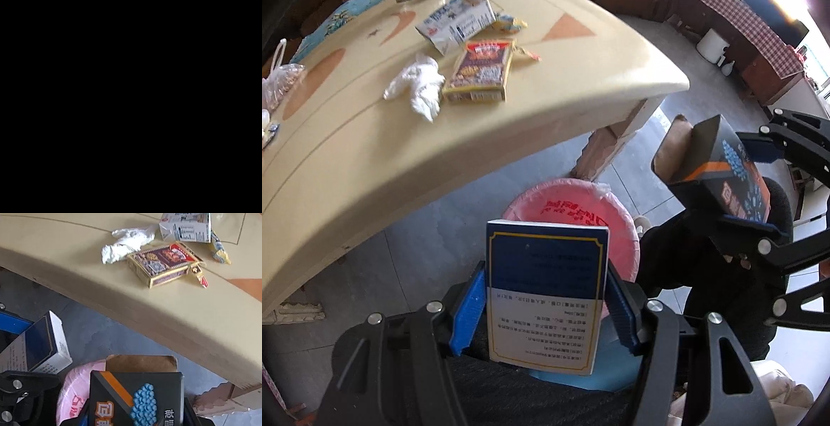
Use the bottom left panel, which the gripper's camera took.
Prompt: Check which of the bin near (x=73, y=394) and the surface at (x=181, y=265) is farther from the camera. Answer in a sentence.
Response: In this photo, of the bin near (x=73, y=394) and the surface at (x=181, y=265), the more distant one is the bin near (x=73, y=394).

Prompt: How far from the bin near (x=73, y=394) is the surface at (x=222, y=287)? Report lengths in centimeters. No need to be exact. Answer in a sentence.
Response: A string stretched from the surface at (x=222, y=287) to the bin near (x=73, y=394) would measure 37 centimeters.

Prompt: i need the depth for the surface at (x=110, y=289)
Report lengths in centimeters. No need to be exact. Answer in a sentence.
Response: The distance from the camera to the surface at (x=110, y=289) is 27 centimeters.

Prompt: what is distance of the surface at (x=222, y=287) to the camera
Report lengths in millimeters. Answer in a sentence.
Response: Along the camera's viewing axis, the surface at (x=222, y=287) is 274 millimeters out.

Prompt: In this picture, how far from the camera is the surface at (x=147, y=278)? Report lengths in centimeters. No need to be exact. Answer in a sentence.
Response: Relative to the camera, the surface at (x=147, y=278) sits at a depth of 25 centimeters.

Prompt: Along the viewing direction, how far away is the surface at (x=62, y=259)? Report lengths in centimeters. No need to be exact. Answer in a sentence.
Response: In this image, the depth of the surface at (x=62, y=259) is roughly 30 centimeters.

